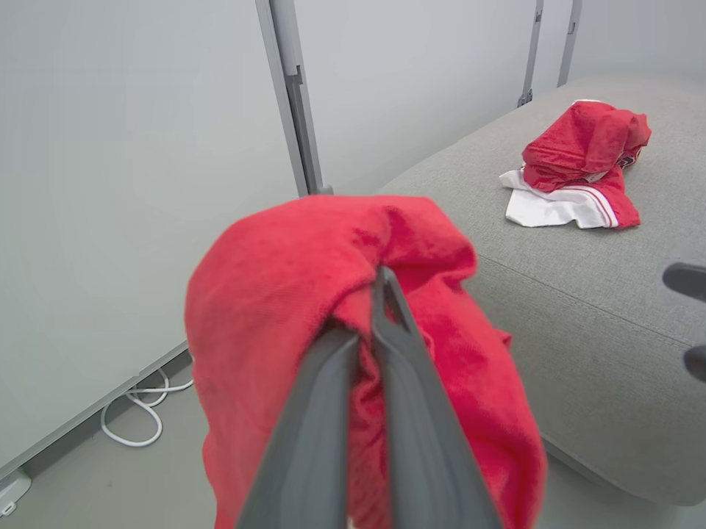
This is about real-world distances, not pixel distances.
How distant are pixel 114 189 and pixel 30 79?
0.164 m

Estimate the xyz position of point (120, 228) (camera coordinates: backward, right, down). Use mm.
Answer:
(-572, -361, -57)

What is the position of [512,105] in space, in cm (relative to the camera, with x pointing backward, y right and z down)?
(-134.7, 62.9, -62.9)

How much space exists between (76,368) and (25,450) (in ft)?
0.518

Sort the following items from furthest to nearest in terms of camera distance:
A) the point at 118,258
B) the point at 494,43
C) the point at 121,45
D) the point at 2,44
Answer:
the point at 494,43
the point at 118,258
the point at 121,45
the point at 2,44

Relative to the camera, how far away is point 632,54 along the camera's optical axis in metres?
1.036

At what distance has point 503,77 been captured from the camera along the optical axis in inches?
47.71

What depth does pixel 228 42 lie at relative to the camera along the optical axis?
0.573 m

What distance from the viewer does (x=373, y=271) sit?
8.7 cm

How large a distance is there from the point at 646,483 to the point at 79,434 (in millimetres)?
898

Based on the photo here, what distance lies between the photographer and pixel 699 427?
0.976 ft

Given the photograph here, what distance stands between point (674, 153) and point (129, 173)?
0.831 meters

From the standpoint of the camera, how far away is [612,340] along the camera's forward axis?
1.096 ft

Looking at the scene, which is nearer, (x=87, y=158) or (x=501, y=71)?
(x=87, y=158)

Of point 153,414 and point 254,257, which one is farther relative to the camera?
point 153,414

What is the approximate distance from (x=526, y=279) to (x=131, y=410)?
0.751 metres

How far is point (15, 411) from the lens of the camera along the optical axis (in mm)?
560

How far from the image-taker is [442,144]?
112.5 centimetres

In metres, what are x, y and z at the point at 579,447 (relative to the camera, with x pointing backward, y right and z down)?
(-0.411, 0.271, 0.220)

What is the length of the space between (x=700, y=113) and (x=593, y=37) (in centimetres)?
69.7

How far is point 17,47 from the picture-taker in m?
0.410

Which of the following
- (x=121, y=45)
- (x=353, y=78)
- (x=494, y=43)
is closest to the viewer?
(x=121, y=45)

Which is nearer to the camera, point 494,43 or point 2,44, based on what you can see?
point 2,44
